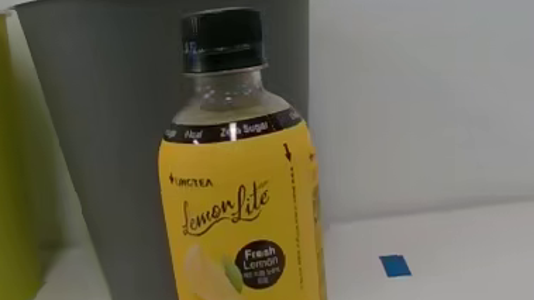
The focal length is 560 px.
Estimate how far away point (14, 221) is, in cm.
43.7
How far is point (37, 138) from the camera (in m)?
0.508
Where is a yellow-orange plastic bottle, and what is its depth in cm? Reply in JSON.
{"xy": [250, 290], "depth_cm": 20.5}
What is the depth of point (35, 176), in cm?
52.4
